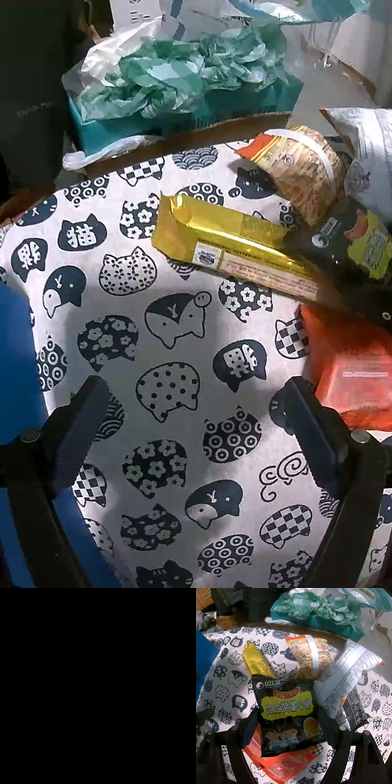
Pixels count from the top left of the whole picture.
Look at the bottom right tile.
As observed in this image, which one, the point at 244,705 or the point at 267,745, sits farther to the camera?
the point at 244,705

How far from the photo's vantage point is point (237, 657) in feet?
0.588

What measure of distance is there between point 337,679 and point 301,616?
195 millimetres

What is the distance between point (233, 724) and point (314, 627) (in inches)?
14.19

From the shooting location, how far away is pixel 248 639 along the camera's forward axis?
18.6 centimetres

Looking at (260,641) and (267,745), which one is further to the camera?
(260,641)

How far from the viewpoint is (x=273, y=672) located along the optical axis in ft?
0.590

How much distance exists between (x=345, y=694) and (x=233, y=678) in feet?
0.680

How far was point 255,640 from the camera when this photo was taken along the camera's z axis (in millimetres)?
186

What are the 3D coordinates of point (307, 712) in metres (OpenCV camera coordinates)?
(0.016, 0.030, 0.104)

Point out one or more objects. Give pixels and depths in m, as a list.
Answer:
- orange packet (284,764): 0.108 m
- black snack packet (287,708): 0.102 m

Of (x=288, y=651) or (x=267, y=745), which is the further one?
(x=288, y=651)

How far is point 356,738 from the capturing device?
2.45 inches

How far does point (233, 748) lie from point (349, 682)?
5.09 inches

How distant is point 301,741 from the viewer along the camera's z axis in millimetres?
96

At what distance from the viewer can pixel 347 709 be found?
0.136 m

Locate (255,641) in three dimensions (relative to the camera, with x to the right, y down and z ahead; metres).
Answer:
(-0.088, -0.105, 0.186)

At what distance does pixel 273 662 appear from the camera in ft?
0.597
